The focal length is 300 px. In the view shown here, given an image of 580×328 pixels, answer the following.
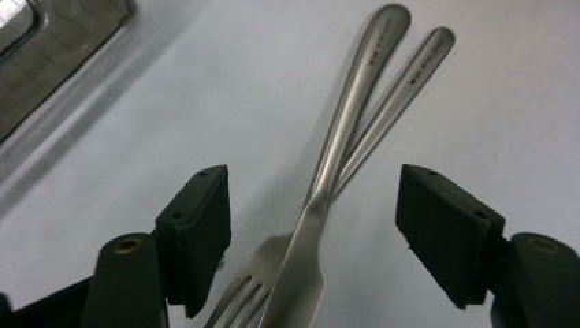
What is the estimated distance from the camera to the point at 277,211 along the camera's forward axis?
140mm

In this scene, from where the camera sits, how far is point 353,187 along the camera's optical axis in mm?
143

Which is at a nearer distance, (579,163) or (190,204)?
(190,204)

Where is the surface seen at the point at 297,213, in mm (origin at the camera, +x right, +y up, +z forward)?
(4, -23, 141)

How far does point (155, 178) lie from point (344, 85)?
102mm

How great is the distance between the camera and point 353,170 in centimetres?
14.3

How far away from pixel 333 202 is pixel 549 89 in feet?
0.418

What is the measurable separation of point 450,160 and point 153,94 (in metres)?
0.149

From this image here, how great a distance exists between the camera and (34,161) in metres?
0.138

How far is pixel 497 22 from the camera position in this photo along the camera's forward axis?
6.11 inches

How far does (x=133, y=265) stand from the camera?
5.9cm

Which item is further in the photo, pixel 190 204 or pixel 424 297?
pixel 424 297

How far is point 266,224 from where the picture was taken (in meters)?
0.139

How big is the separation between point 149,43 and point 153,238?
0.117m

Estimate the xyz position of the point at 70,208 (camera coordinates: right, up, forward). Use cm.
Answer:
(-10.2, -2.0, 13.6)

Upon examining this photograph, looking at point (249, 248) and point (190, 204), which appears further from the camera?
point (249, 248)

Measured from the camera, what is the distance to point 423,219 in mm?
84

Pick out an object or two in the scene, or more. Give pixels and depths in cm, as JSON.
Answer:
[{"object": "fork", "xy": [248, 293], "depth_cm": 13.5}]
